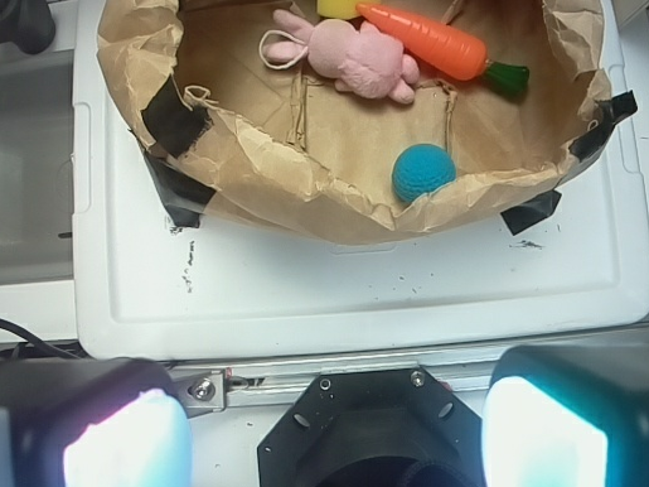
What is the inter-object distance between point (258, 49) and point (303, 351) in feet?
0.72

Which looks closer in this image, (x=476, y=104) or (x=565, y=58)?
(x=565, y=58)

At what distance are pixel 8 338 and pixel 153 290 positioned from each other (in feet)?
0.41

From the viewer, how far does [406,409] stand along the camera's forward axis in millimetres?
258

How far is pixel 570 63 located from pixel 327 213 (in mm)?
150

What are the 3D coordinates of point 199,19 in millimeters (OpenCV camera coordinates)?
(-94, -168, 303)

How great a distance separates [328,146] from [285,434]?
7.65 inches

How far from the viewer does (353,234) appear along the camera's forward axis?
17.8 cm

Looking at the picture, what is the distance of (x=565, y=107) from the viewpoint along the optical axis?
24.5 cm

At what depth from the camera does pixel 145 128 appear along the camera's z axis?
183mm

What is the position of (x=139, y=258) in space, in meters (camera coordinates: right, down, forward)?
(-0.134, 0.011, 0.297)

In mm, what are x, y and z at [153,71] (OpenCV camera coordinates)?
(-78, -78, 183)

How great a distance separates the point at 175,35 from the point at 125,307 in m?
0.19

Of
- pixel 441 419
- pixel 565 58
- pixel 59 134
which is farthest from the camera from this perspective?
pixel 59 134

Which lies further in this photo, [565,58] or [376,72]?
[376,72]

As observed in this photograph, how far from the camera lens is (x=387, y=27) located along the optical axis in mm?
275

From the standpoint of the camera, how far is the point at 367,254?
292 mm

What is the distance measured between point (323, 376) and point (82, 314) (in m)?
0.18

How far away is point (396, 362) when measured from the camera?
0.916ft

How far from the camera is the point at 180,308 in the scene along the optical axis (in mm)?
293

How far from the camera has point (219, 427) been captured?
0.29 m

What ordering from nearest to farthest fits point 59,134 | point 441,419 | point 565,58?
point 565,58, point 441,419, point 59,134
